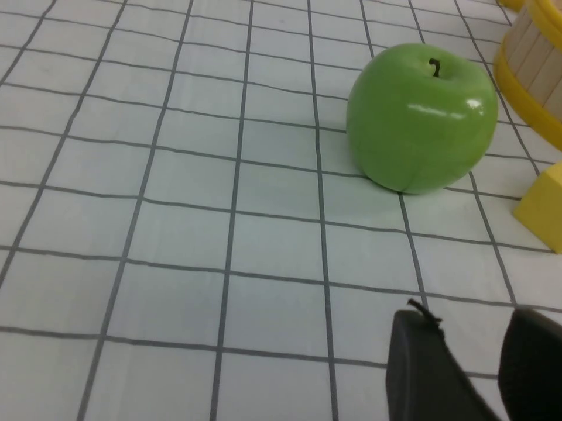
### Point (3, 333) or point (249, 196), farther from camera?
Point (249, 196)

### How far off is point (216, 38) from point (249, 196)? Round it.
About 16 cm

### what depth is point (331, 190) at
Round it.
About 30 cm

